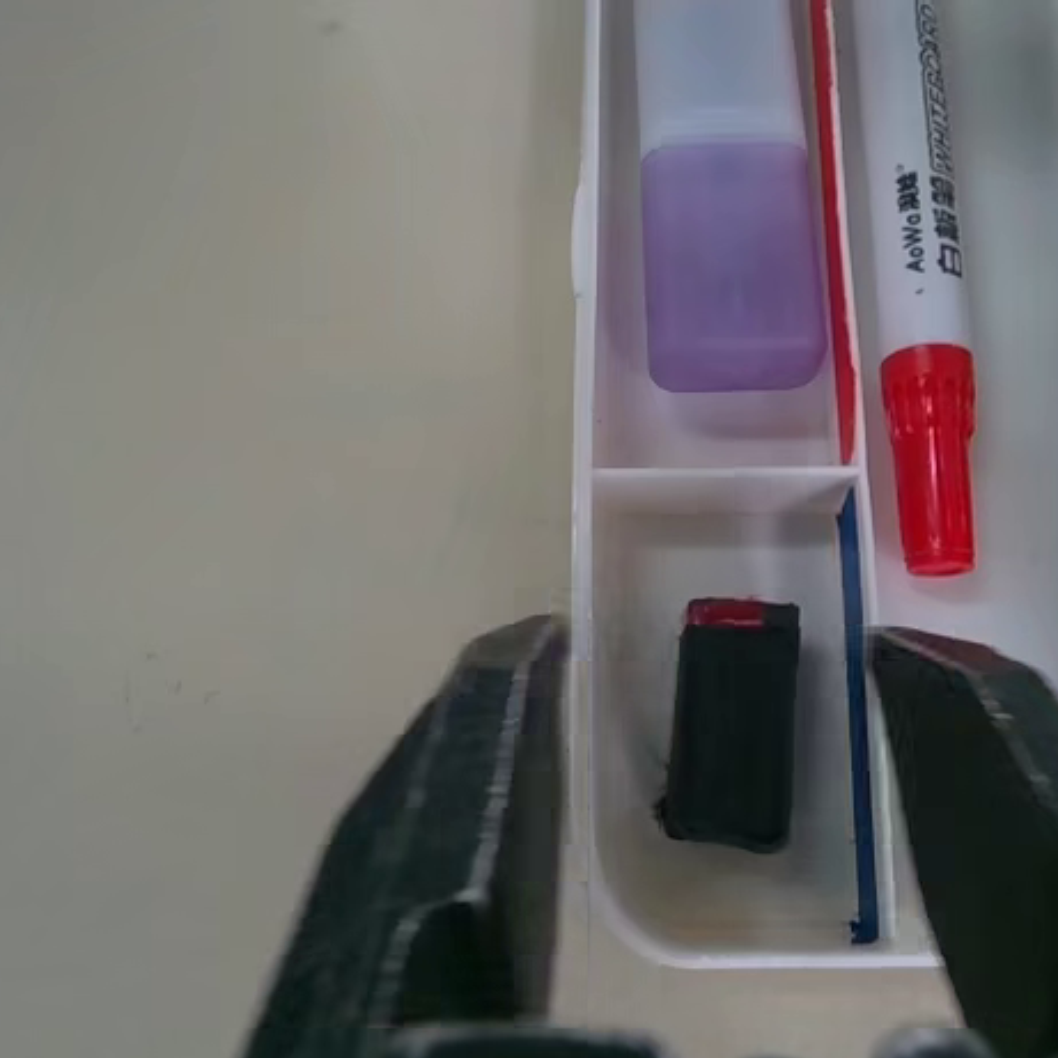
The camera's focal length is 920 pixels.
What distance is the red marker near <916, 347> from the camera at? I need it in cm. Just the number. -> 12.8
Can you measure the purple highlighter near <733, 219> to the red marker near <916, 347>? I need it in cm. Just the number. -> 3.2
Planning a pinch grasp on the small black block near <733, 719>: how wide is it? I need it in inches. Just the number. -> 0.6
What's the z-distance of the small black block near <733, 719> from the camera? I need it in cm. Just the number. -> 11.5
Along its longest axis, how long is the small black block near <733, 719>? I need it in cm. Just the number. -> 3.1
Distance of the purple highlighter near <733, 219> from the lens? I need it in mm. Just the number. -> 130
